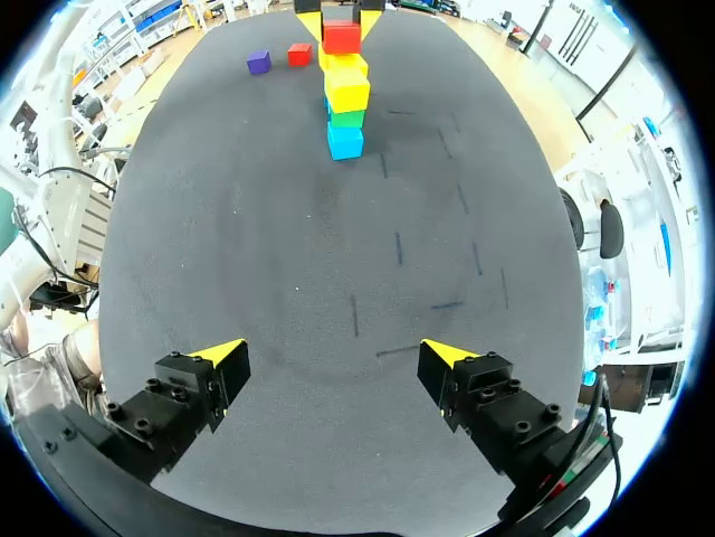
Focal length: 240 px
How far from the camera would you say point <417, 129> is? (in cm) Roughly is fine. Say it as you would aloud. twenty-four centimetres
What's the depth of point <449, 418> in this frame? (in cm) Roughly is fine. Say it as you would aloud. seven centimetres
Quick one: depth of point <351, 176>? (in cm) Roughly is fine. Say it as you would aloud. twenty-three centimetres
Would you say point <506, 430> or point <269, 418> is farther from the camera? point <269, 418>
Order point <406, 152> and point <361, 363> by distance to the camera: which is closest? point <361, 363>
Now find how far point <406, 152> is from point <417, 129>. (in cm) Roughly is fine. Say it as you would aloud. five centimetres
